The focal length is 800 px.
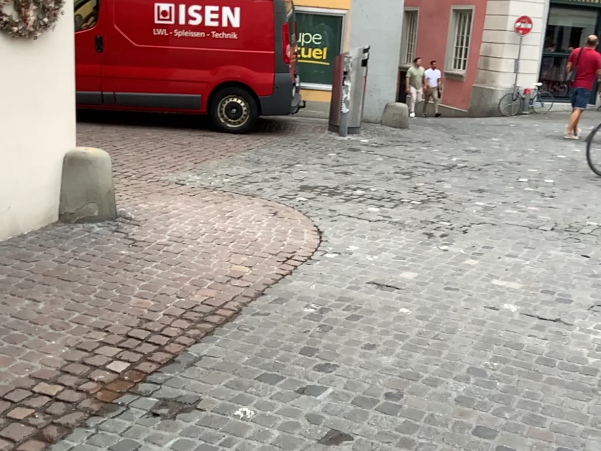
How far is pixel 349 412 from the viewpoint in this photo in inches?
123

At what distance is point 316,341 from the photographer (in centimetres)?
384

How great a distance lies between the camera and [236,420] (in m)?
3.05

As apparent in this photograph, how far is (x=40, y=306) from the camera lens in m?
4.07

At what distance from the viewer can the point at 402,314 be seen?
421cm

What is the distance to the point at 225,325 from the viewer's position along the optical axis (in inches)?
158

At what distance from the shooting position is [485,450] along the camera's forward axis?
2858 millimetres

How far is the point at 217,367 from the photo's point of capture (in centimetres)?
353

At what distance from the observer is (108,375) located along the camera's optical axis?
338 cm

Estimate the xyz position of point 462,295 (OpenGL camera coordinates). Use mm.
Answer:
(927, -400, -4533)
